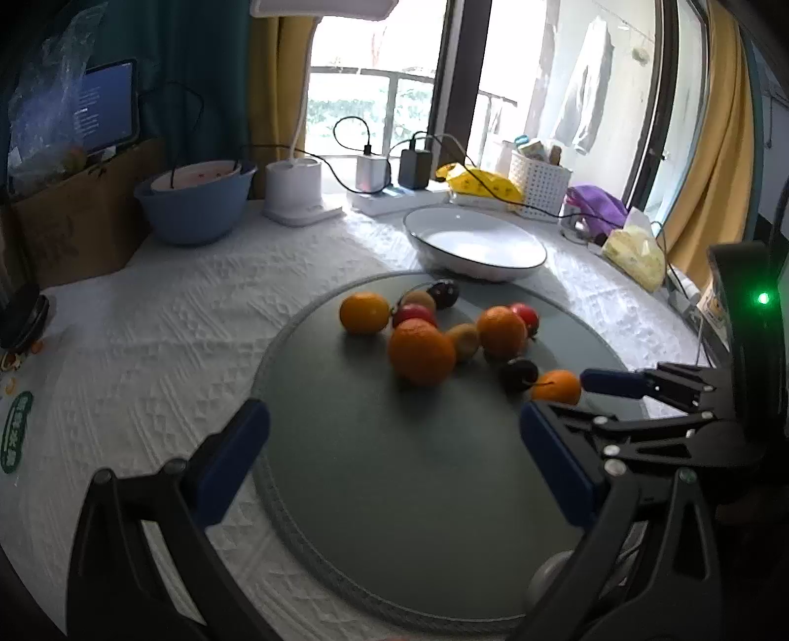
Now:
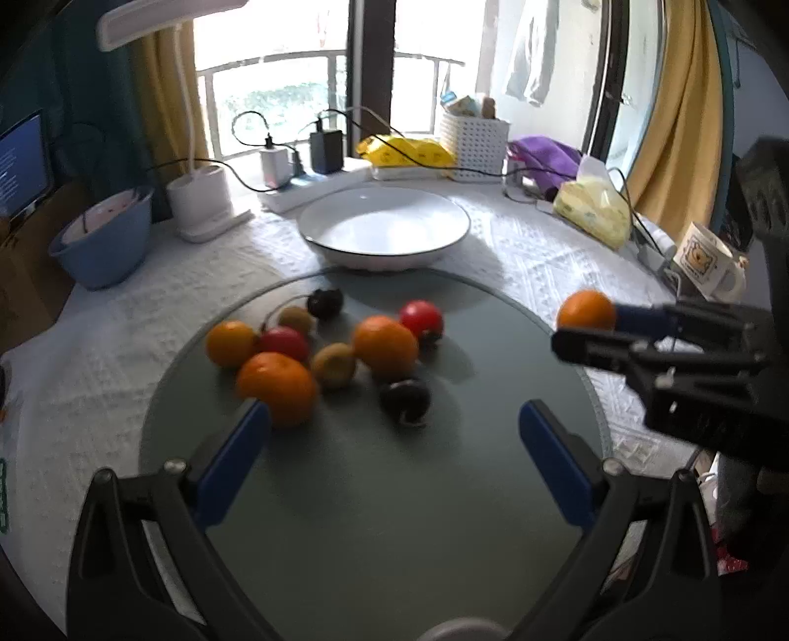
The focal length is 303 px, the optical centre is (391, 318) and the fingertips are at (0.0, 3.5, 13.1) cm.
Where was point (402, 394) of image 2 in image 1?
[522, 367]
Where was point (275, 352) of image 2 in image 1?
[423, 320]
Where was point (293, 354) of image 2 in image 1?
[435, 326]
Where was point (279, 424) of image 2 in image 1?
[421, 381]
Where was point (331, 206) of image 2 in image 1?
[430, 217]
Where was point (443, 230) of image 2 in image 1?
[527, 254]
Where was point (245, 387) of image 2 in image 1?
[398, 345]
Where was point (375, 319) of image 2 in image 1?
[496, 309]
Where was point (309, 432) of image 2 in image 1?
[437, 394]
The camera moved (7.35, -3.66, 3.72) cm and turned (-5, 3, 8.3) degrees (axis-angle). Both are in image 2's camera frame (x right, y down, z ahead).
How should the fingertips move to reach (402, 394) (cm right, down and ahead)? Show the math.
In image 1: (522, 367)
Lens distortion: too large to triangulate
Depth by eye ≈ 15.6 cm
Right of the camera = (x - centre x) × depth / focal length = (402 - 391) × 15.6 / 303 = 0.6 cm
Down from the camera = (y - centre y) × depth / focal length = (394 - 318) × 15.6 / 303 = 3.9 cm
Offset = (right, down, depth) - fingertips = (0.6, 3.9, 15.6) - (0.0, 3.5, 13.1) = (0.6, 0.4, 2.5) cm
Between the fingers? no
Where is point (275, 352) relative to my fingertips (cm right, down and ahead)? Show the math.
In image 1: (423, 320)
Lens distortion: small
With the camera's turn undone = (423, 320) rotated by (5, -3, -8.3) degrees = (405, 290)
Disparity in x = 405 - 275 = 130 px
Pixels from centre = 405 - 391 = 14 px
Depth = (focal length × move right - pixels from centre × move ahead) / disparity = (303 × 7.35 - 14 × 3.72) / 130 = (2227.05 - 52.08) / 130 = 2174.97 / 130 = 16.7 cm
Right of the camera ≈ -6.8 cm
Down from the camera ≈ 2.0 cm
Offset = (right, down, depth) - fingertips = (-6.8, 2.0, 16.7) - (0.0, 3.5, 13.1) = (-6.8, -1.5, 3.6) cm
Between the fingers? no
